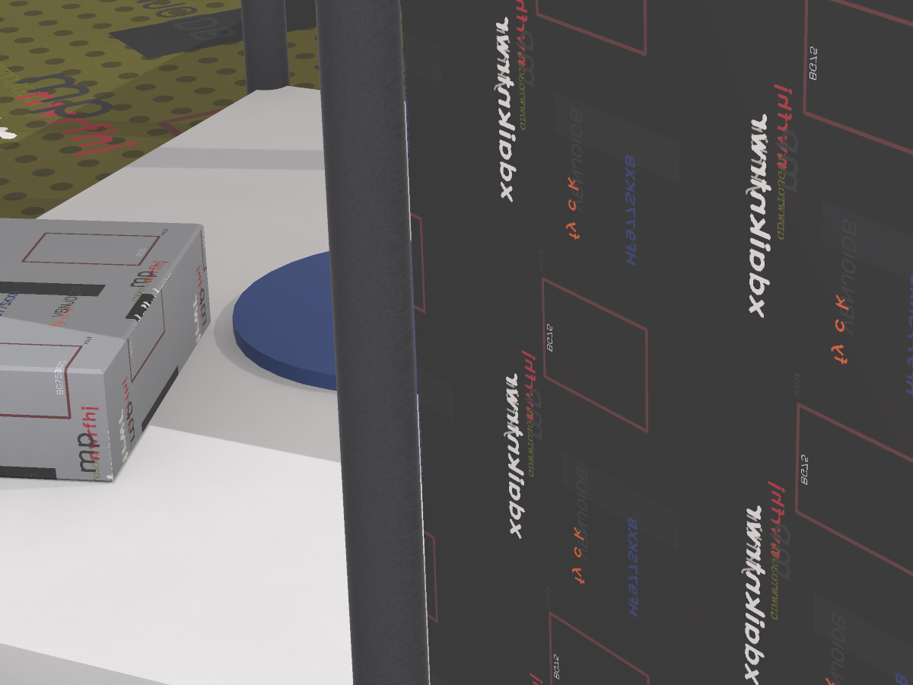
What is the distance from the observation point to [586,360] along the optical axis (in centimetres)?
36.6

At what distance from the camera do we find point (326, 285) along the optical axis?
0.682 meters

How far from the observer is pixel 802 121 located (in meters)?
0.316

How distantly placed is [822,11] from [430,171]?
0.092 m

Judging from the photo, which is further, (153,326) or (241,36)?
(241,36)

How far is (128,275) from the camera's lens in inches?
24.85

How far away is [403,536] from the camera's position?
18.49 inches

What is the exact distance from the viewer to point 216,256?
0.714m

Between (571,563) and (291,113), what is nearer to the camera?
(571,563)

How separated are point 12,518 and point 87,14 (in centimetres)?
43.4

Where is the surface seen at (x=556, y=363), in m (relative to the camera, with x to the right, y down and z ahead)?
(0.014, 0.003, 0.372)

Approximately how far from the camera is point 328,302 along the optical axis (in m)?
0.672

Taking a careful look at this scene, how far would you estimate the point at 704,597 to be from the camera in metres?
0.357

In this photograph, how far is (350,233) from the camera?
0.446 metres

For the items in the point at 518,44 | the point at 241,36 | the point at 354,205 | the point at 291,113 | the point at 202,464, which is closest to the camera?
the point at 518,44

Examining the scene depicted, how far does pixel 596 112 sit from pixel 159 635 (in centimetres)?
21.6

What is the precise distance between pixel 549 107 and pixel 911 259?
0.224 ft

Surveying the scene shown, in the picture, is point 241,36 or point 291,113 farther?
point 241,36

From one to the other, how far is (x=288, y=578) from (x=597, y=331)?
0.662ft

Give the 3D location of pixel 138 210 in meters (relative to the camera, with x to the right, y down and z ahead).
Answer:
(-0.088, -0.037, 0.748)

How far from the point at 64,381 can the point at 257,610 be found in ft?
0.256

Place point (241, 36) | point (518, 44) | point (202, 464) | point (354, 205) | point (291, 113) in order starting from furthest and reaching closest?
point (241, 36), point (291, 113), point (202, 464), point (354, 205), point (518, 44)

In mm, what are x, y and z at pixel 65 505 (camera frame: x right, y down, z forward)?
(-84, 35, 584)
